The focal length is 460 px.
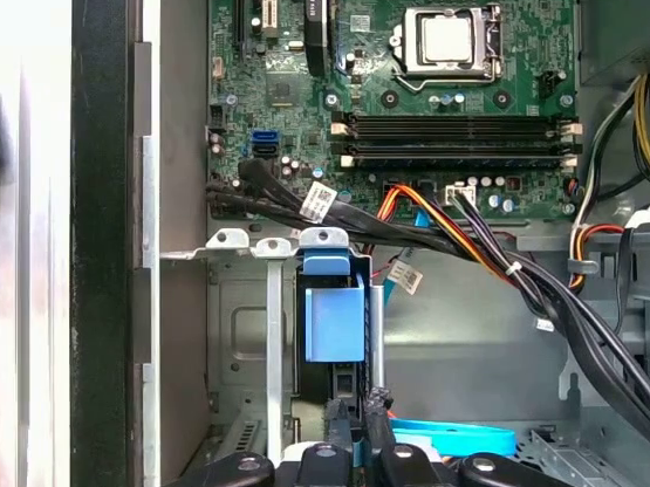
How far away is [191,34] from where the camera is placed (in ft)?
0.894

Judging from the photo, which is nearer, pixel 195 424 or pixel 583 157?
pixel 195 424

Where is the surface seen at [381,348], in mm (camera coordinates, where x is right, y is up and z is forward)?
(21, -40, 177)

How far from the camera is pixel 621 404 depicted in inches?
7.81

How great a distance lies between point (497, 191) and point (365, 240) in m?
0.113

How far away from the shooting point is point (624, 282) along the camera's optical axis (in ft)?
0.784

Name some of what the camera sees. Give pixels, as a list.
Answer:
- light-blue data cable (455, 434)

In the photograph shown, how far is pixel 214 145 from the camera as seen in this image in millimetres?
296

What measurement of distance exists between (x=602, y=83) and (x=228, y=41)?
0.255m

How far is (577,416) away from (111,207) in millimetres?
324

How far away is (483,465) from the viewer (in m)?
0.106

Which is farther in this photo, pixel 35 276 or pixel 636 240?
pixel 35 276

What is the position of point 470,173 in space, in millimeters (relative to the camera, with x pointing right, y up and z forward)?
(95, 46, 300)

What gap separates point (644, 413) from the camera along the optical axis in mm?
195

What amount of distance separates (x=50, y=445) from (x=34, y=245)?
14.1cm

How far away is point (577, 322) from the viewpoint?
8.70 inches

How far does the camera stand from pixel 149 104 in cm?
15.6

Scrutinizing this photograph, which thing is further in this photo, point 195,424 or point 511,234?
point 511,234
